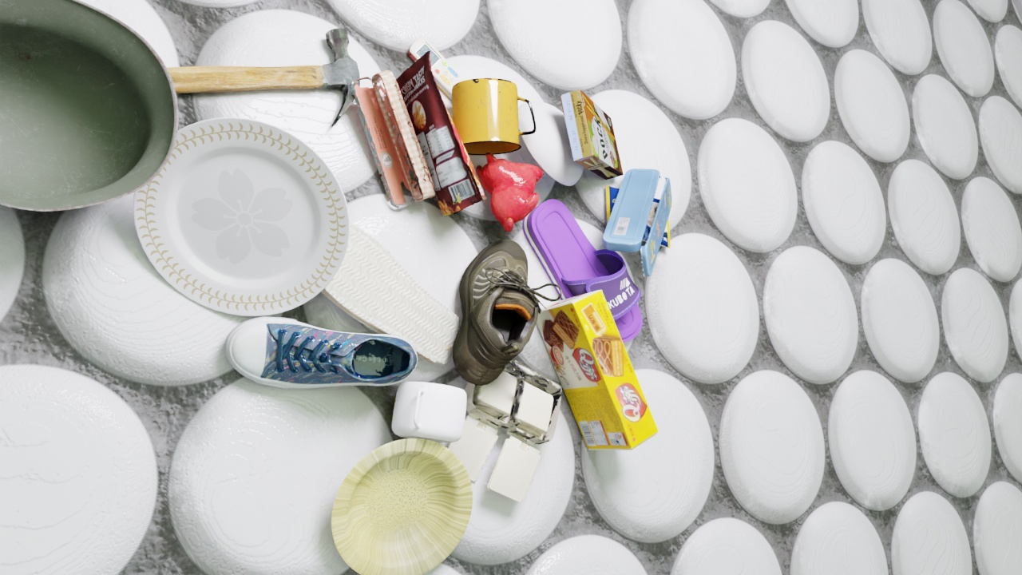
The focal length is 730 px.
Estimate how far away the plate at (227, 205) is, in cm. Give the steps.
Endpoints: (133, 217), (348, 217)
Actual size ≈ 25.2 cm
Size in pixels = 348 - 133 = 215 px
Depth = focal length × actual size / size in pixels = 730 × 25.2 / 215 = 85.6 cm
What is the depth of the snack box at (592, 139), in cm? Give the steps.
Endpoints: (581, 90), (600, 176)
Actual size ≈ 13.9 cm
Size in pixels = √((600 - 581)² + (176 - 90)²) = 88 px
Depth = focal length × actual size / size in pixels = 730 × 13.9 / 88 = 115.3 cm
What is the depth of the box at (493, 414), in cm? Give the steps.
Endpoints: (527, 365), (474, 482)
Actual size ≈ 18.2 cm
Size in pixels = √((527 - 474)² + (482 - 365)²) = 128 px
Depth = focal length × actual size / size in pixels = 730 × 18.2 / 128 = 103.8 cm
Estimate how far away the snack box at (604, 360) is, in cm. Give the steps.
Endpoints: (567, 298), (627, 449)
Actual size ≈ 24.2 cm
Size in pixels = √((627 - 567)² + (449 - 298)²) = 162 px
Depth = focal length × actual size / size in pixels = 730 × 24.2 / 162 = 109.0 cm
